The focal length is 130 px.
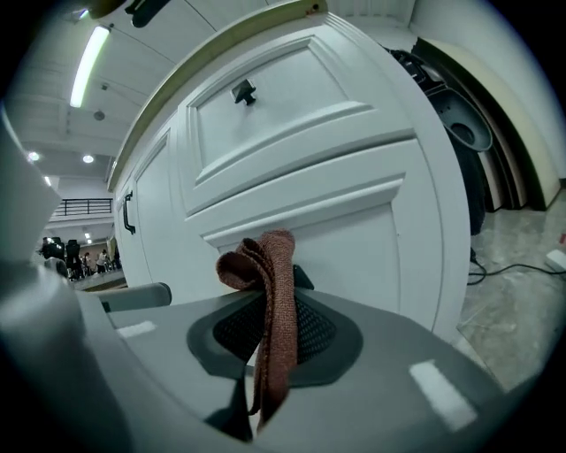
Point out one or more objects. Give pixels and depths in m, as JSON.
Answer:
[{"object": "cabinet", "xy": [354, 185], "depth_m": 0.105}, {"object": "cloth", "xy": [268, 283], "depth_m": 0.088}]

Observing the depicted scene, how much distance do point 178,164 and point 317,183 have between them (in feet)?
0.711

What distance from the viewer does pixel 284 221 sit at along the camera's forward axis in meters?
0.126

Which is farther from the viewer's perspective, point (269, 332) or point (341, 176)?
point (341, 176)

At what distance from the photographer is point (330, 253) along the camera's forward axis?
0.393ft

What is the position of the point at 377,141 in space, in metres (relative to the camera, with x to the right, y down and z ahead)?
(0.086, -0.074, 0.095)

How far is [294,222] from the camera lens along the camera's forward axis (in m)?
0.125

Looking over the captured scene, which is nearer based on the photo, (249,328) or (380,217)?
(249,328)

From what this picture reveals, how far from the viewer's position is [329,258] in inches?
4.74

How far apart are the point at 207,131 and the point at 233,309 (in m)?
0.216

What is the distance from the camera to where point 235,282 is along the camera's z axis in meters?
0.100

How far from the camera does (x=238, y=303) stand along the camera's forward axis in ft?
0.240

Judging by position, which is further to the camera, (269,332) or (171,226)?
(171,226)

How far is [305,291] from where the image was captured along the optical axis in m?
0.092

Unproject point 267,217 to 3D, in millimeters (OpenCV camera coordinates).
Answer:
(-14, -6, 131)

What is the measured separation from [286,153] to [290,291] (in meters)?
0.119

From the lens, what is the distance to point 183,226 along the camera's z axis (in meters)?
0.176

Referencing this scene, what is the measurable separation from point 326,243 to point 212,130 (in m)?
0.205
